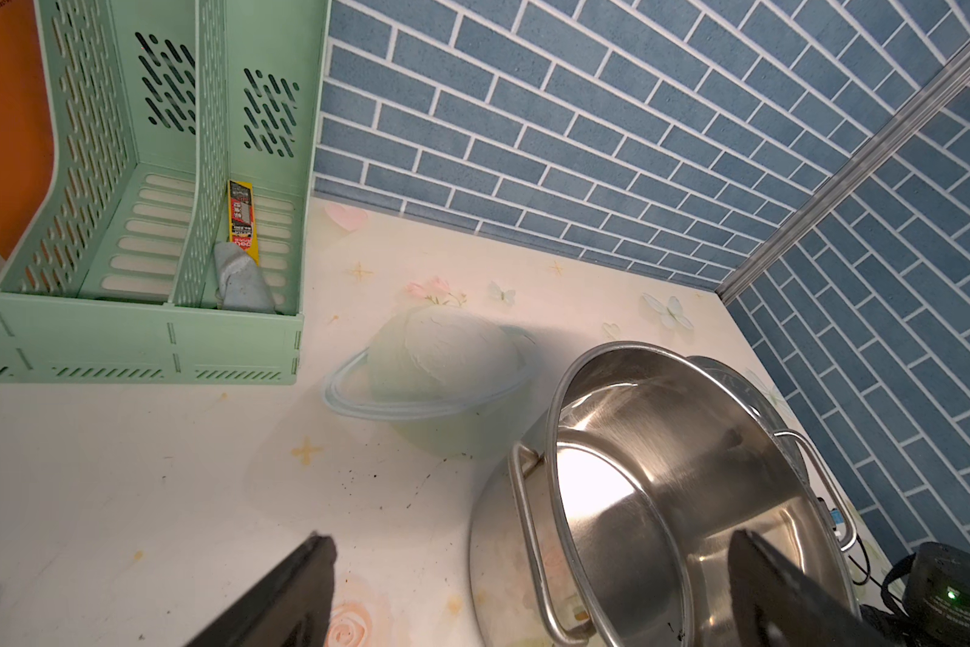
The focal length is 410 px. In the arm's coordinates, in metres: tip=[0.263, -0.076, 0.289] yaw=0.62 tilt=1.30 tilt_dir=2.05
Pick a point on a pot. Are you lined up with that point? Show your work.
Pot: pixel (647, 466)
Going straight down, the gripper lands: below the picture
Offset right in the picture: about 0.259 m
Offset up in the picture: about 0.172 m
Picture right, in the arm's axes = (cos(yaw), sin(yaw)) = (cos(0.62), sin(0.62)) = (0.814, 0.581)
Picture up, in the arm's axes = (-sin(yaw), cos(yaw)) = (-0.581, 0.814)
Move = offset right * picture right + offset up * picture up = 0.259 * (0.814, 0.581) + 0.172 * (-0.581, 0.814) = (0.111, 0.290) m
New position = tip + move = (0.263, -0.076) + (0.111, 0.290) = (0.374, 0.214) m
Distance to move = sqrt(0.111^2 + 0.290^2) = 0.311 m
Lined up (within 0.02 m)? 0.311 >= 0.02, so no
